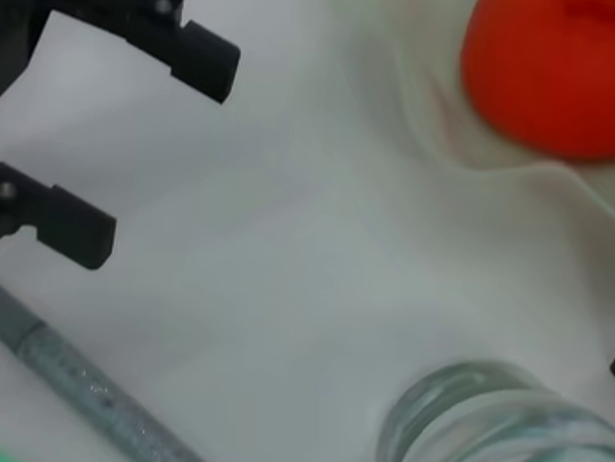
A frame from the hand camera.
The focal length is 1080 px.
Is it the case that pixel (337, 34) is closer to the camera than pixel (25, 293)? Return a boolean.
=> False
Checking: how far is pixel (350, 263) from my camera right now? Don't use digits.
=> Fifteen inches.
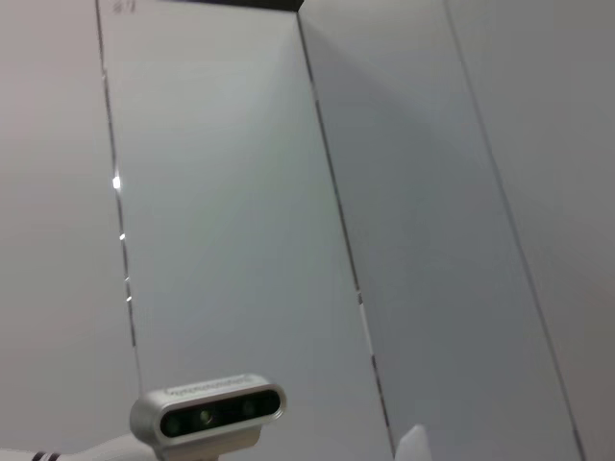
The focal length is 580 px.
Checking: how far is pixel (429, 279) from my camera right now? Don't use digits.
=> Thirty-five inches.
